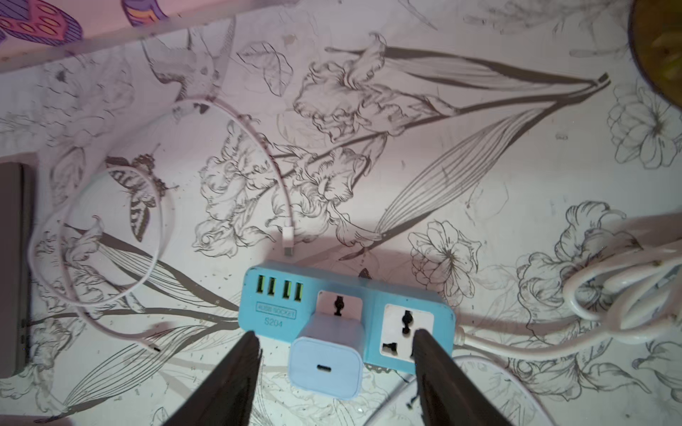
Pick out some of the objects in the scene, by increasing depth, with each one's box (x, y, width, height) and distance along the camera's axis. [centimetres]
- blue power strip: [238, 261, 217, 113], 18.5 cm
- white usb cable: [363, 355, 192, 71], 19.5 cm

